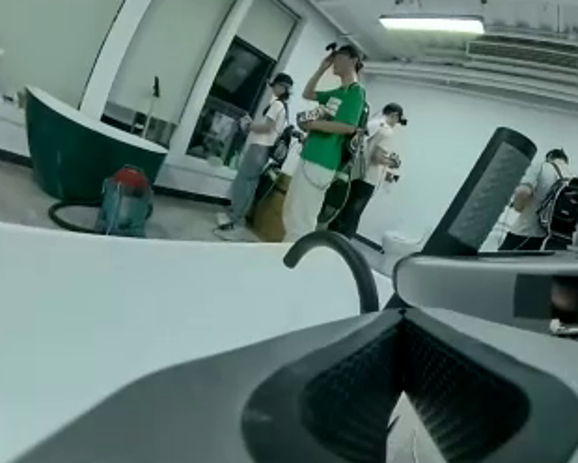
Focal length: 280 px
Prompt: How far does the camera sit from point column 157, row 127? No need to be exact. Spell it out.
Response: Three hundred three centimetres.

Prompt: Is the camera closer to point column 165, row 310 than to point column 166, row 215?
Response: Yes.

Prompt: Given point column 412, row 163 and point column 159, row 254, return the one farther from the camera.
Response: Point column 412, row 163.

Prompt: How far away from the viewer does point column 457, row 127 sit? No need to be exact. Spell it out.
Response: Two hundred ninety-nine centimetres.

